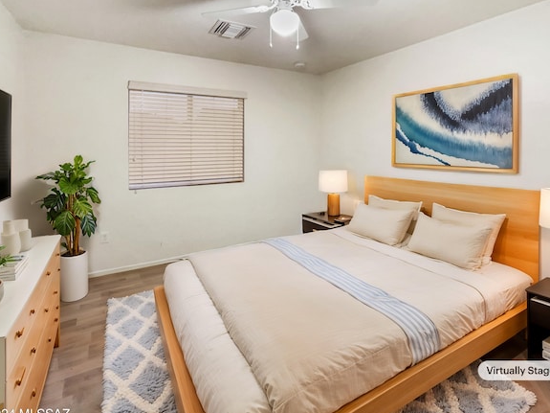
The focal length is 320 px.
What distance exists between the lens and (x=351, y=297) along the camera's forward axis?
1.91m

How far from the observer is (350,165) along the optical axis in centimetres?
434

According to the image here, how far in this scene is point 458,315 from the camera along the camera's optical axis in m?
1.84

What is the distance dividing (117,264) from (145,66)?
2.33 metres

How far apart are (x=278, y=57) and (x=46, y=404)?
3893mm

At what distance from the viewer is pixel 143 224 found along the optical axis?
3.88 m

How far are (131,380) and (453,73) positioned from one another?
3.67 metres

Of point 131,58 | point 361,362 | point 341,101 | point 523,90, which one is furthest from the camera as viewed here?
point 341,101

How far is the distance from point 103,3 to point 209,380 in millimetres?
2878

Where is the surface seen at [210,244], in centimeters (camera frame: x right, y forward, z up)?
(-87, 434, -52)

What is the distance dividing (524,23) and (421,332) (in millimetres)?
2568

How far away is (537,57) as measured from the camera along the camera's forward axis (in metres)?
2.42

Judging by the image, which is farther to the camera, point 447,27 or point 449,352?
point 447,27

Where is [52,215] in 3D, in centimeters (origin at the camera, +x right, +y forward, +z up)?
(-212, 306, -8)

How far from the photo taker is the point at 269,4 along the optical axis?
2.53 m

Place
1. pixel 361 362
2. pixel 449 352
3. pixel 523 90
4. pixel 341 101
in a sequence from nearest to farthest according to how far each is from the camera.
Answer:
pixel 361 362, pixel 449 352, pixel 523 90, pixel 341 101

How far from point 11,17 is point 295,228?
3939 mm

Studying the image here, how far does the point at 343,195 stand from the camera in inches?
178

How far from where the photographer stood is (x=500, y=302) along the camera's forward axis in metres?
2.11

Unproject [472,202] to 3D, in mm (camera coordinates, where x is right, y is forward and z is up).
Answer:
(1809, 2865, 36)

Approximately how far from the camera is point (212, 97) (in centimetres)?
412

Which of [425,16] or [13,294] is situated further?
[425,16]

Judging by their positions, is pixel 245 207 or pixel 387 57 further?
pixel 245 207
